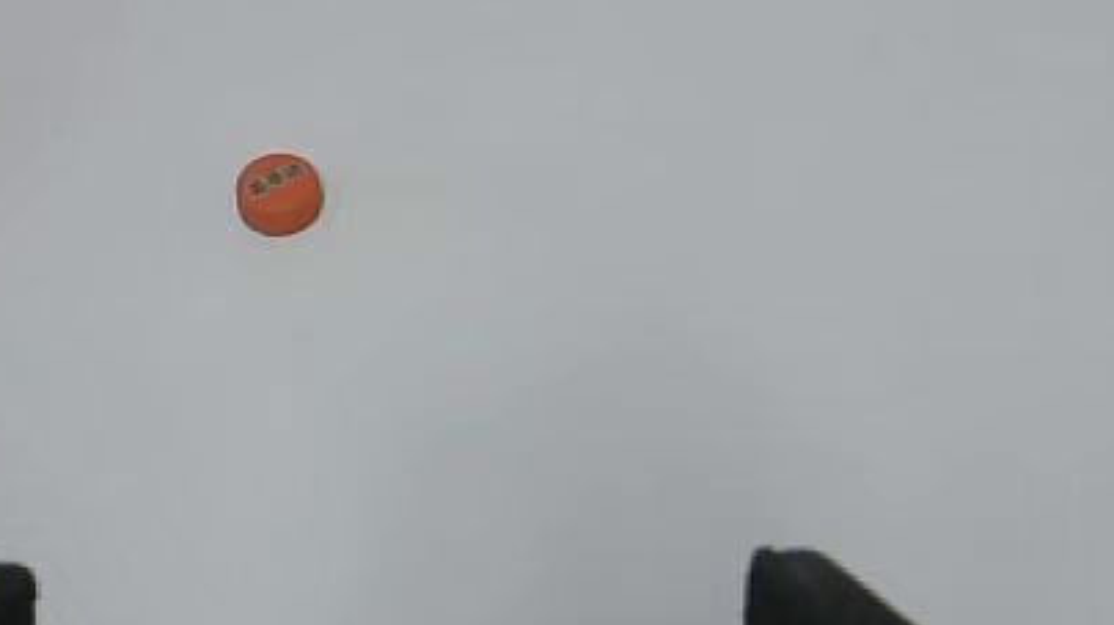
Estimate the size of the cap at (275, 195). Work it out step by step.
Physical span ≈ 3.0 cm
Endpoints: (235, 195), (323, 195)
Apparent span = 323 - 235 = 88 px
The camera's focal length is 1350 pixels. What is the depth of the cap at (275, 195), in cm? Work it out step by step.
Distance = focal length × physical span / apparent span = 1350 × 3.0 / 88 = 46.0 cm
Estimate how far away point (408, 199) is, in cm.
46.5
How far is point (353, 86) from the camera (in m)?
0.499
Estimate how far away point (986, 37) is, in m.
0.500
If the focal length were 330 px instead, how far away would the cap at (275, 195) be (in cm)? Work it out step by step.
Distance = focal length × physical span / apparent span = 330 × 3.0 / 88 = 11.2 cm
